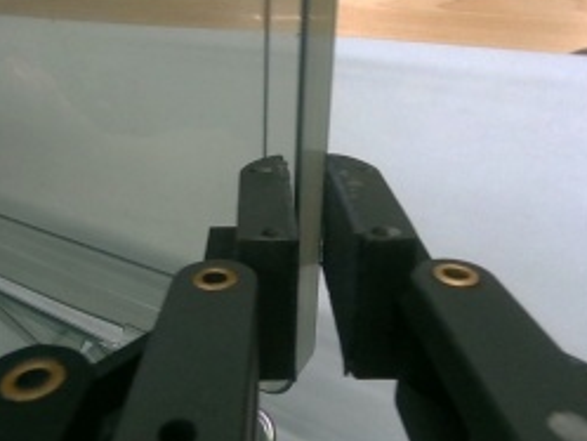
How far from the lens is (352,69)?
25.6 cm

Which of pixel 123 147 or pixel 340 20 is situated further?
pixel 340 20

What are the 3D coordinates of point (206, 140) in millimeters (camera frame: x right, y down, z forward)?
(-24, -22, 139)

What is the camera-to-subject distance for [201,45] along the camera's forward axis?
0.423ft

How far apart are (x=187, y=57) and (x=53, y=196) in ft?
0.243

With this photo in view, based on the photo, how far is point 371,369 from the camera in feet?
0.270

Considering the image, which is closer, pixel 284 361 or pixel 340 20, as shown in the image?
pixel 284 361

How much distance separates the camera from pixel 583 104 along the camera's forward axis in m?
0.211

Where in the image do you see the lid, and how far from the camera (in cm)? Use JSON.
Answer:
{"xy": [76, 116], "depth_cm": 15.7}

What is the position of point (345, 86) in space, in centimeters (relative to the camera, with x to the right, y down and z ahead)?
(2.5, -6.5, 24.8)

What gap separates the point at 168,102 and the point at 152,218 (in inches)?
1.42

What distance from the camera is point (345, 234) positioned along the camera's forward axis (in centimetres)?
8.5

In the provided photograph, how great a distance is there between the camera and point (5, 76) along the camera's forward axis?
162 millimetres

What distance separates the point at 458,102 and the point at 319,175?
0.147m

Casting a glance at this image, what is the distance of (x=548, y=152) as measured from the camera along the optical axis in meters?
0.198

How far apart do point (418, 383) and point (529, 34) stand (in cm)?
27.1

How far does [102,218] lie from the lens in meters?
0.163

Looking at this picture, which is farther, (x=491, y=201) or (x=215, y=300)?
(x=491, y=201)
